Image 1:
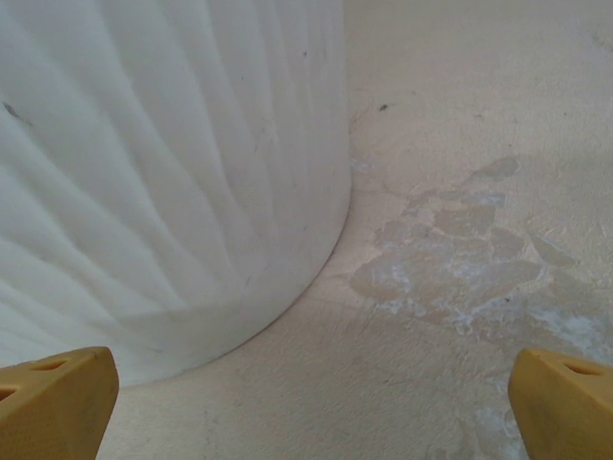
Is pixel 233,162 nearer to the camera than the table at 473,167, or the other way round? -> pixel 233,162
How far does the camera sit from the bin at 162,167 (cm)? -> 9.4 centimetres
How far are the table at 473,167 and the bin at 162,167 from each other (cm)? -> 17.5 centimetres
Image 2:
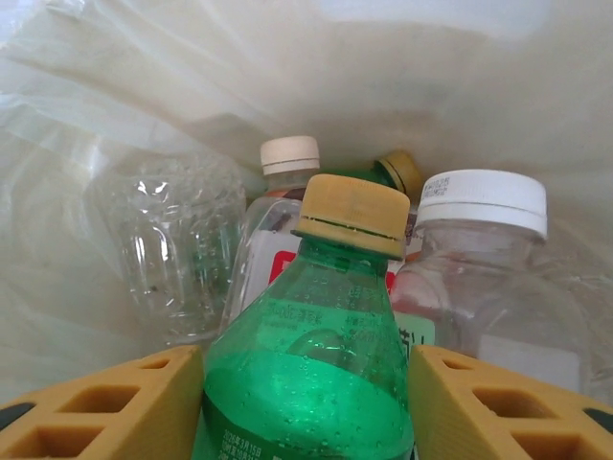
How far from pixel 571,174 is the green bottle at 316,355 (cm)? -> 15.8 centimetres
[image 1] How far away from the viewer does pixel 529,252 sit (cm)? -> 17.6 centimetres
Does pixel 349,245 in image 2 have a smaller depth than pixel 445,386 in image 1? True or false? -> true
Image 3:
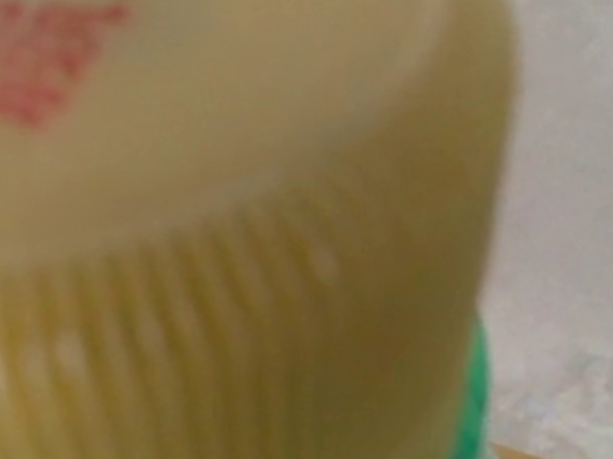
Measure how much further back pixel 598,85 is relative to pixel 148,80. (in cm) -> 42.0 centimetres
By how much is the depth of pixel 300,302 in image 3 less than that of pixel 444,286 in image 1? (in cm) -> 12.7 centimetres
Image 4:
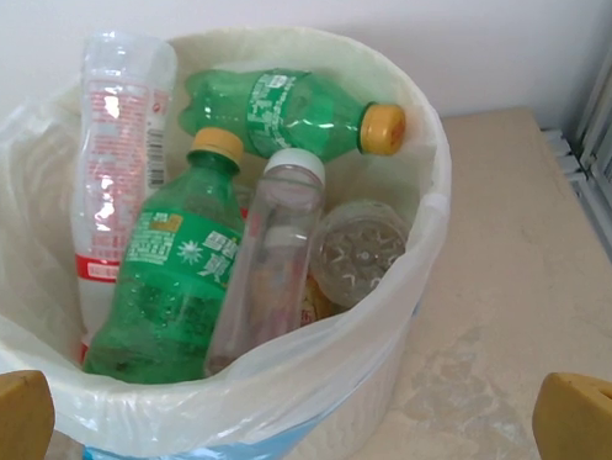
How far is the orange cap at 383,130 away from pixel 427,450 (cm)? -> 30.4 centimetres
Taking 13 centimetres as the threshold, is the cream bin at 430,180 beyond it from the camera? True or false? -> true
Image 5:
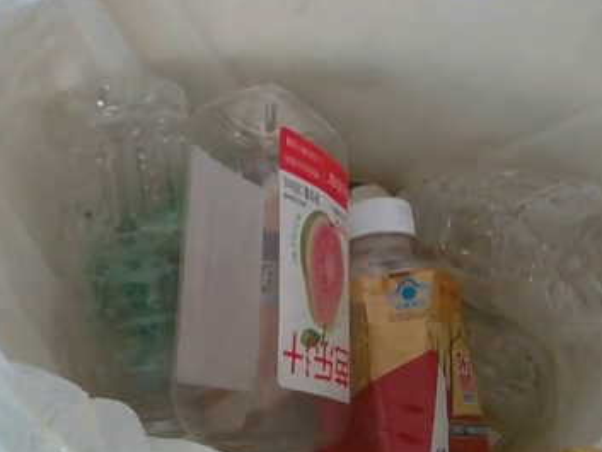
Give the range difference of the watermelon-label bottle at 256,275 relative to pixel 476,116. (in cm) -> -11.0 centimetres
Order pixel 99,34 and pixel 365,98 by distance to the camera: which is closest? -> pixel 99,34
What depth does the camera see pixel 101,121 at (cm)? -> 26.5 centimetres
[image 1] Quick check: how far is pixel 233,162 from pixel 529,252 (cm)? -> 14.1 centimetres
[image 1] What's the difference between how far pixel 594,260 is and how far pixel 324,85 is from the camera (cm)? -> 3.4 centimetres
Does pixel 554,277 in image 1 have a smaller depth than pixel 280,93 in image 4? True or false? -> true
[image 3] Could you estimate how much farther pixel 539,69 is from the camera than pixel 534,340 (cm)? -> 6.8 centimetres
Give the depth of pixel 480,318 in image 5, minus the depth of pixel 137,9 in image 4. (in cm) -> -17.7 centimetres
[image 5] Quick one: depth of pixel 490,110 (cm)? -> 34.4 centimetres
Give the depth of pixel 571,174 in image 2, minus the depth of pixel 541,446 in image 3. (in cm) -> -23.0 centimetres
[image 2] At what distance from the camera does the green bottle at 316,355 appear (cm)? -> 8.7 centimetres
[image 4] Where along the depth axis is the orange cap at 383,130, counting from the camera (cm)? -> 28.2 centimetres
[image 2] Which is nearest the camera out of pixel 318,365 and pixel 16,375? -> pixel 318,365
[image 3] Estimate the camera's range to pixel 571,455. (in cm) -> 39.5 centimetres
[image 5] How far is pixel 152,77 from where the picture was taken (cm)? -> 30.8 centimetres
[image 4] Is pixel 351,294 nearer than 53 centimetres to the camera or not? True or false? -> true
